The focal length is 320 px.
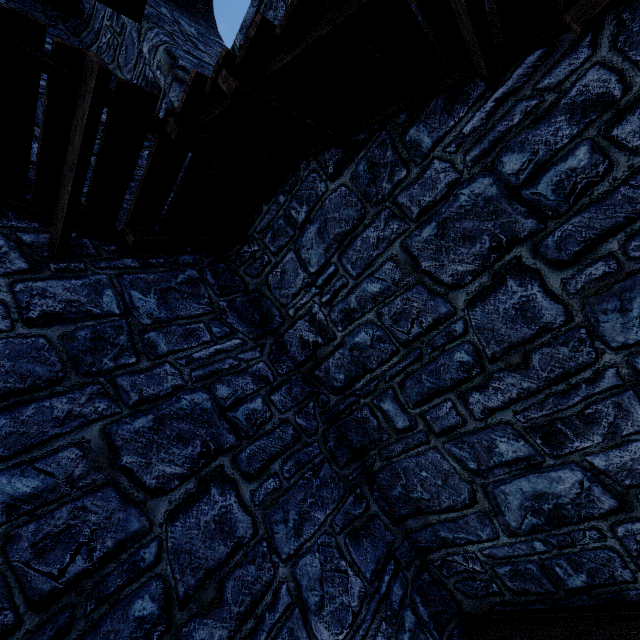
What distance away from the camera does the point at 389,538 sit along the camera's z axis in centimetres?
408

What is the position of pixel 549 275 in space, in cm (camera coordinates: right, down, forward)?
(209, -41, 292)

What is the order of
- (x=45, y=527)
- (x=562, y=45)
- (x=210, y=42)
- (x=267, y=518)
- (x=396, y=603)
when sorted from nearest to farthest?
1. (x=45, y=527)
2. (x=562, y=45)
3. (x=267, y=518)
4. (x=396, y=603)
5. (x=210, y=42)

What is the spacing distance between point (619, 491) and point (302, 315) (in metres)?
3.81

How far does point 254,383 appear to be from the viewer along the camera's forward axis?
420 centimetres

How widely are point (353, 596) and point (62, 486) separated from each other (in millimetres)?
3010

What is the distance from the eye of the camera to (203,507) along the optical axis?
9.85ft

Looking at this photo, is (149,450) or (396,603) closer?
(149,450)

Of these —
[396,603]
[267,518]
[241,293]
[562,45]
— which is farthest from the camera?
[241,293]

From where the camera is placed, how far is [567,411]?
304 cm

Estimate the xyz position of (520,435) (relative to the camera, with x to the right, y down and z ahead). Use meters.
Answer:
(2.07, 1.19, 3.31)

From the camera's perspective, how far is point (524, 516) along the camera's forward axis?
344 centimetres

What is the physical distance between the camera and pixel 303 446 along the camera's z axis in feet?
13.5

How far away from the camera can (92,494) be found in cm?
256

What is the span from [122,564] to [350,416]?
284 centimetres

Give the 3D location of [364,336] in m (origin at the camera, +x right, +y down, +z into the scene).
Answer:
(0.57, 0.21, 4.11)

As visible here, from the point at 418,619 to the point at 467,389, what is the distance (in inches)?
109

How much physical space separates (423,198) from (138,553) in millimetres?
4123

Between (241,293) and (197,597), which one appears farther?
(241,293)

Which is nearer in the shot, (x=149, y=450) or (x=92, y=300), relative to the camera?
(x=149, y=450)

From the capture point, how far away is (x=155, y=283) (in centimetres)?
414

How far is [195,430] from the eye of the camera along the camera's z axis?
3.37 m

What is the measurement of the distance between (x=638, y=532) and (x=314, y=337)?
12.5 feet
